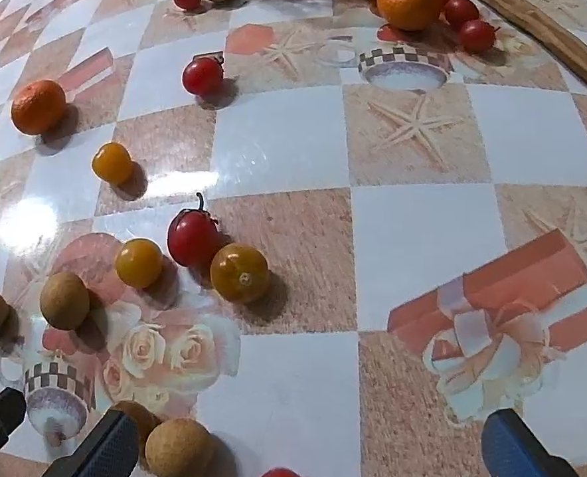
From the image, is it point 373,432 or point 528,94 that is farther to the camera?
point 528,94

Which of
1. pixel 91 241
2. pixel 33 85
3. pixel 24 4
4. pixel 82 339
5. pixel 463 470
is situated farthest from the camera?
pixel 24 4

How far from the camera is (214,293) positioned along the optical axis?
0.17 metres

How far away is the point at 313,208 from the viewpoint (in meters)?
0.18

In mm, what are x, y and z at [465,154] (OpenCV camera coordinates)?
(80, -42, 178)

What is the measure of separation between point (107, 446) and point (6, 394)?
10.4 centimetres

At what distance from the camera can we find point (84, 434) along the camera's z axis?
156 millimetres

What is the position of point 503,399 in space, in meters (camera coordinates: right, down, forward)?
(0.082, 0.061, 0.135)

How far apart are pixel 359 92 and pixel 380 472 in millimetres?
178

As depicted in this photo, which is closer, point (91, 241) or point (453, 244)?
point (453, 244)

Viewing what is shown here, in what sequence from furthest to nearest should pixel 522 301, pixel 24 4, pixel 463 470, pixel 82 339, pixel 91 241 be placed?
1. pixel 24 4
2. pixel 91 241
3. pixel 82 339
4. pixel 522 301
5. pixel 463 470

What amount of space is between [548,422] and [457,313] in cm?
6.0

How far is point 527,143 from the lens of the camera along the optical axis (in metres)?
0.18

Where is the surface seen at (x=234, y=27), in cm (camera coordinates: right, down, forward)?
(-3.9, -13.9, 24.0)

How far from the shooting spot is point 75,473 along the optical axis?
0.230ft

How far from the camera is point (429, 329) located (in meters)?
0.15

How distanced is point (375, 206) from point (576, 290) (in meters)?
0.10

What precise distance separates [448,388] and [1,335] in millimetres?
230

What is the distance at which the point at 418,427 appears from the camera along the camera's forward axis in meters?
0.14

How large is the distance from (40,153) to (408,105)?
22.7cm

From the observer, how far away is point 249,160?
19.5 cm

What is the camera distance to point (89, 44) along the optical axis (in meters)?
0.27

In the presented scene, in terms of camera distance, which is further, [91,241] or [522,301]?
[91,241]
